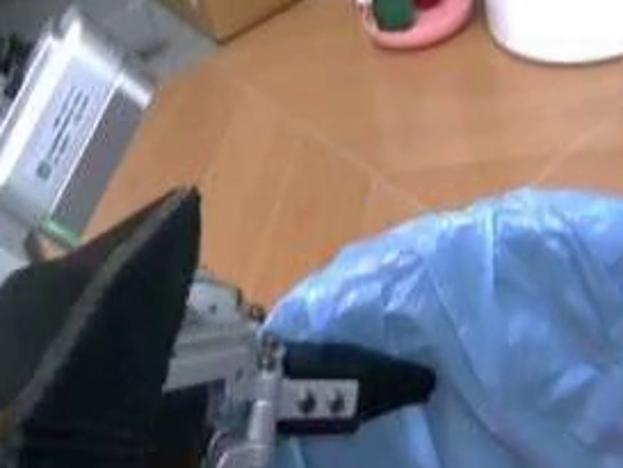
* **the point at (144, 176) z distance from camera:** 125.4 cm.
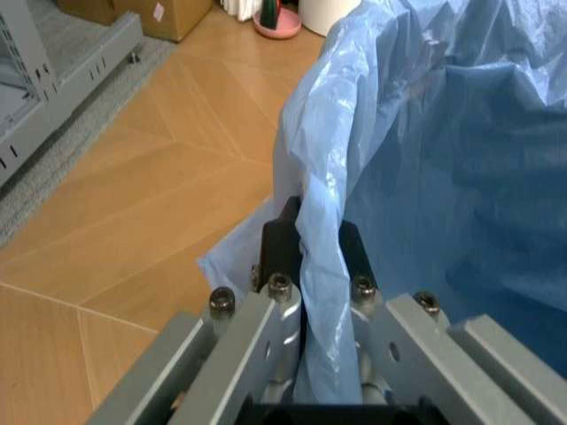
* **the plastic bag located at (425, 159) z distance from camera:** 18.6 cm.
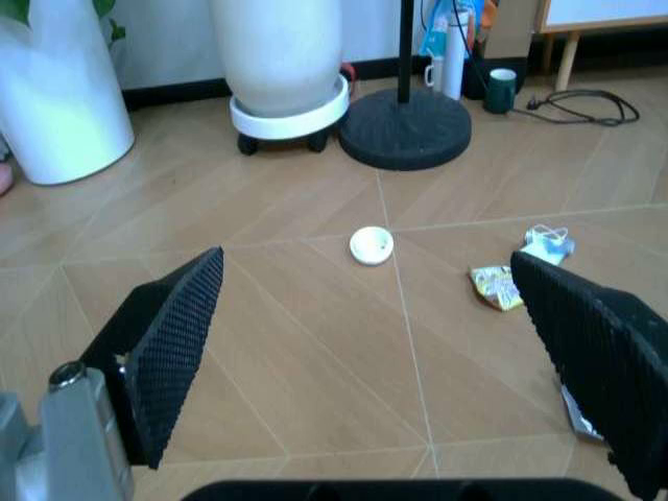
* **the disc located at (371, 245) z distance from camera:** 73.2 cm.
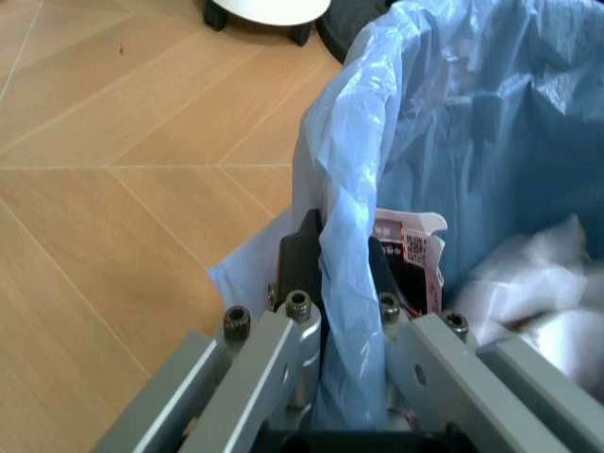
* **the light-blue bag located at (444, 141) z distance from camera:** 17.2 cm.
